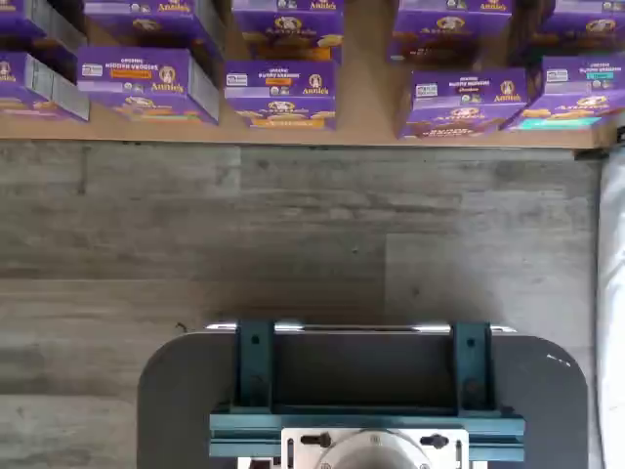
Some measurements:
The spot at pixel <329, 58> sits 899 mm from the camera.
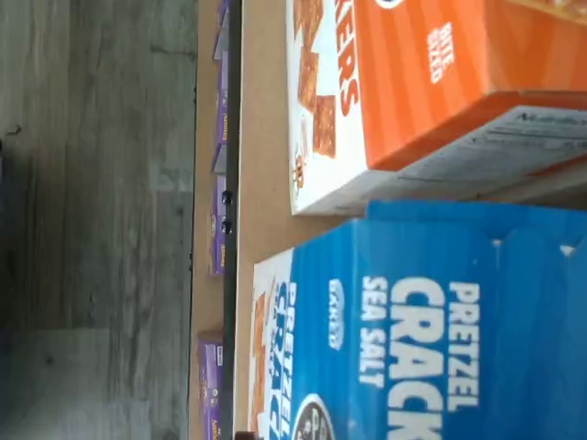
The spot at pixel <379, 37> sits 183 mm from the camera.
